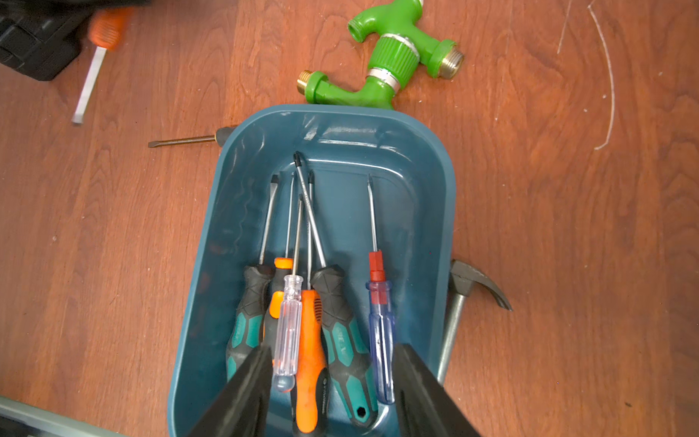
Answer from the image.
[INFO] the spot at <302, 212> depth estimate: 0.23 m
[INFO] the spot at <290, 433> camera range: 0.20 m
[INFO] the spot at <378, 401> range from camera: 0.20 m
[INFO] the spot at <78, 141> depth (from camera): 0.29 m
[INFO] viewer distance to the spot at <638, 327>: 0.19 m
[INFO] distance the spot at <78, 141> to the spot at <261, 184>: 0.26 m
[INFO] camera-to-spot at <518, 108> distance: 0.22 m
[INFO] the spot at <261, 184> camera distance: 0.23 m
